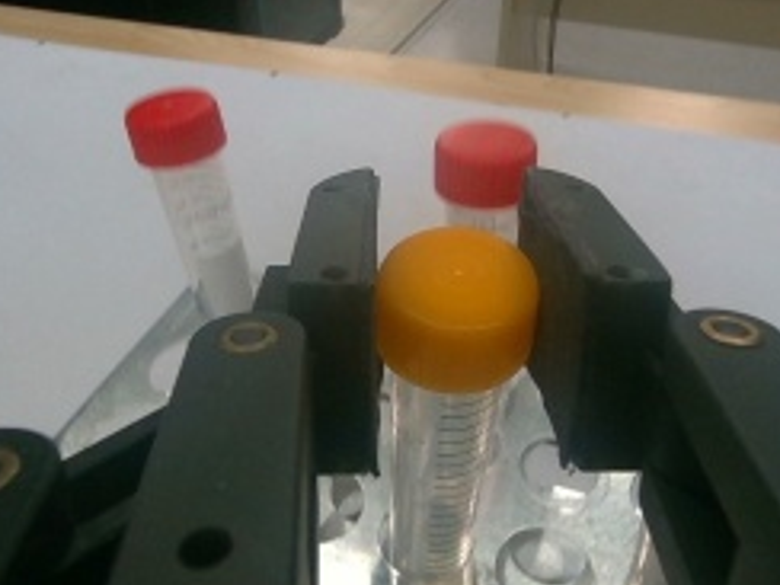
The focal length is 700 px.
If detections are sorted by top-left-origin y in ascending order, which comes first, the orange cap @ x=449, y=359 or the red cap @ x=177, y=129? the red cap
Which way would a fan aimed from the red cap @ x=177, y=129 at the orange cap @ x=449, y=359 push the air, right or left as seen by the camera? right
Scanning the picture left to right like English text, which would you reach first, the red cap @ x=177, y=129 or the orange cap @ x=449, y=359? the red cap
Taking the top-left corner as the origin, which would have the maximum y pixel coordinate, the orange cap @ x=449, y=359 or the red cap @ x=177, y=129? the orange cap
